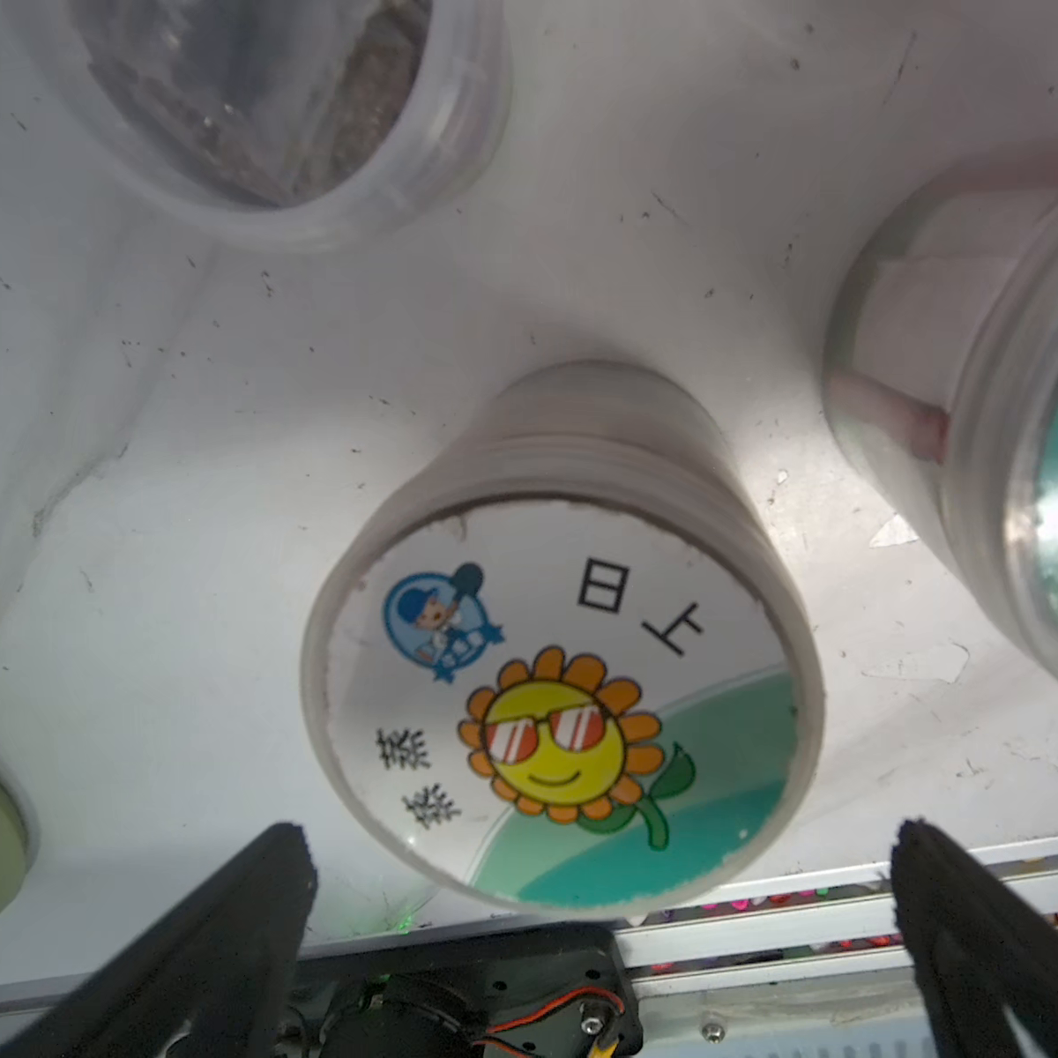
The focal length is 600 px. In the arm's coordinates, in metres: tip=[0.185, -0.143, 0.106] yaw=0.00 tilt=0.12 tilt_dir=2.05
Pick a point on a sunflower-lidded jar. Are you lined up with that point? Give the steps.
Sunflower-lidded jar: at (561, 677)
Going straight down, the gripper lands at: (611, 828)
Error right in the picture ~ -0.008 m
Error up in the picture ~ 0.029 m
Picture right, in the arm's axes = (cos(yaw), sin(yaw)) = (cos(0.00), sin(0.00)) = (1.000, 0.000)
Picture up, in the arm's axes = (-sin(yaw), cos(yaw)) = (0.000, 1.000)
Move = error right * picture right + error up * picture up = -0.008 * (1.000, 0.000) + 0.029 * (0.000, 1.000) = (-0.008, 0.029) m
Goal = tip + move = (0.185, -0.143) + (-0.008, 0.029) = (0.177, -0.114) m
Length of the move = sqrt((-0.008)**2 + 0.029**2) = 0.030 m
Lined up (within 0.02 m)? 0.030 >= 0.02, so no
